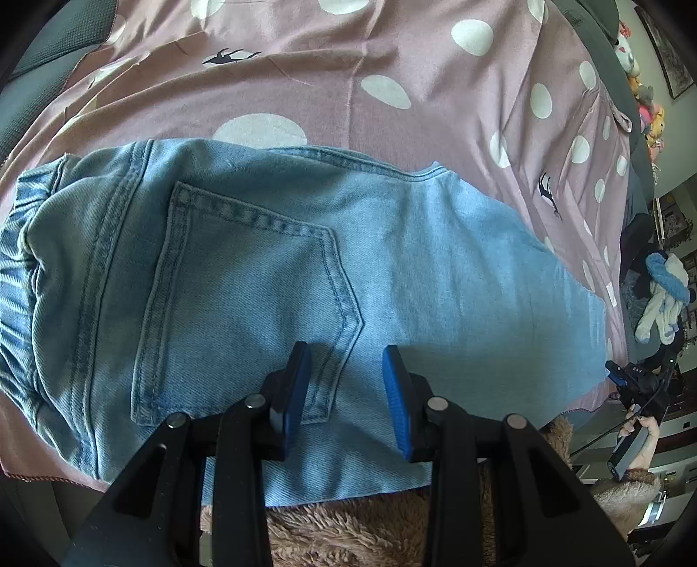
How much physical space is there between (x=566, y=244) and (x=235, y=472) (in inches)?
20.66

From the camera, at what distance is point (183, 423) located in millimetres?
63

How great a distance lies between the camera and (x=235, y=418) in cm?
6.8

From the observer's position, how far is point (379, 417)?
11.8cm

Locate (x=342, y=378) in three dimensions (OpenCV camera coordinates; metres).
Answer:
(-0.003, 0.043, 0.119)

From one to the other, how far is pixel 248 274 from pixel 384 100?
0.264m

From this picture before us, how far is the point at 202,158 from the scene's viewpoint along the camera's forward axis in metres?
0.092

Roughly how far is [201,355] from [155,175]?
0.073 m

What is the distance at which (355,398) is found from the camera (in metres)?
0.117

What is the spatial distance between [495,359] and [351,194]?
0.148 metres

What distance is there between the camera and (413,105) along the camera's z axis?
10.85 inches

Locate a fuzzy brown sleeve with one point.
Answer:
(348,532)

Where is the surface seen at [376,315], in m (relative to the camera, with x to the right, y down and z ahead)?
(0.014, 0.015, 0.136)

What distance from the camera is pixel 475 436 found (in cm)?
6.6

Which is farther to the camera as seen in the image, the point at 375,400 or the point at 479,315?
the point at 479,315

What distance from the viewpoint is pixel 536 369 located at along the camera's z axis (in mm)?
188

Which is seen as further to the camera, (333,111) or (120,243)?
(333,111)
